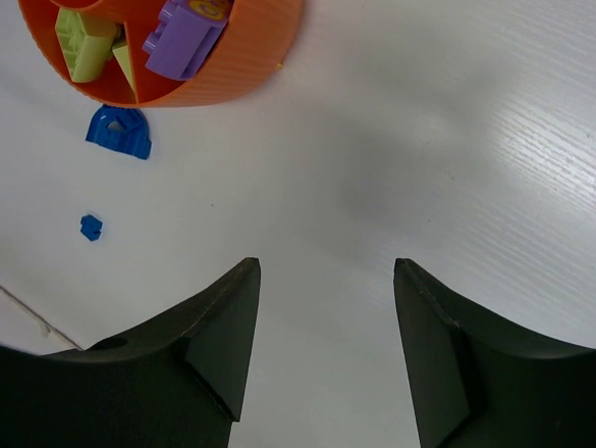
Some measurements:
Sweeping sideways from the photo's centre, which direction gets you to the purple lego at (194, 19) before you hit the edge, left or right?
A. left
B. right
A.
If a hook dragged the purple lego at (194, 19) horizontally until it lined up with the picture's centre, would it move right or left?
A. right
B. left
A.
